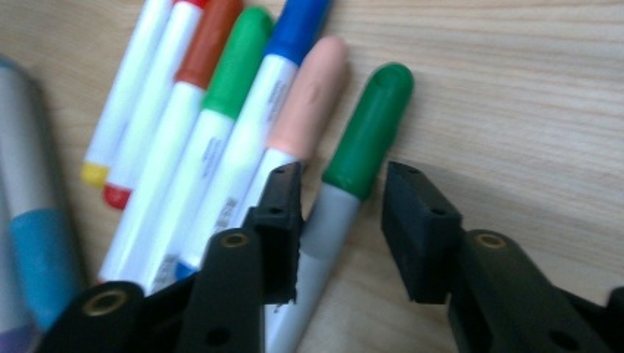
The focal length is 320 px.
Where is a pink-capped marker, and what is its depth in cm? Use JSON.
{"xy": [295, 134], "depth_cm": 10.9}
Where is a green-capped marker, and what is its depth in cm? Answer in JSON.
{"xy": [349, 174], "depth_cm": 10.3}
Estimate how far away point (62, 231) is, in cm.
13.4
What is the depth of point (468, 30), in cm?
11.6
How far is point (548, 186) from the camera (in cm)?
10.0
